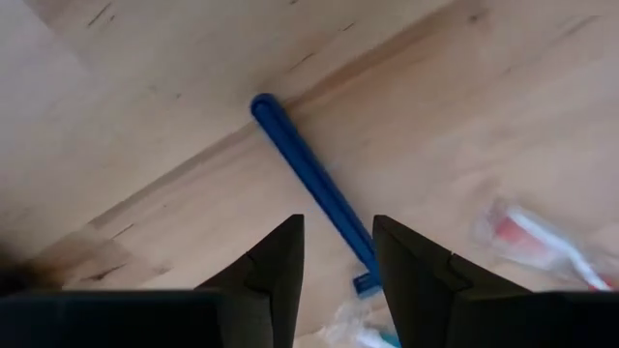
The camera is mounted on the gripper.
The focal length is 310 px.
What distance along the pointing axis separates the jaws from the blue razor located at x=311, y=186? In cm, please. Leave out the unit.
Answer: 2.7
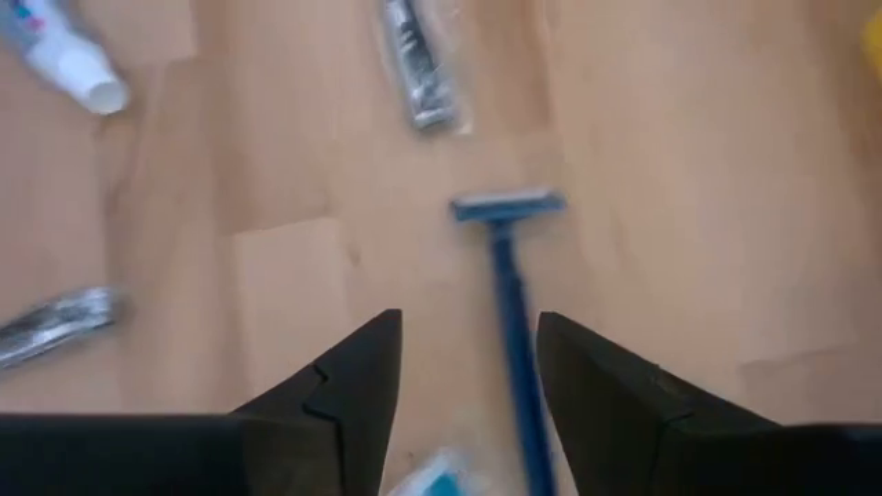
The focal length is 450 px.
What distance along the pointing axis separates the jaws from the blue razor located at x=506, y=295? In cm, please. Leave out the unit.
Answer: 5.4
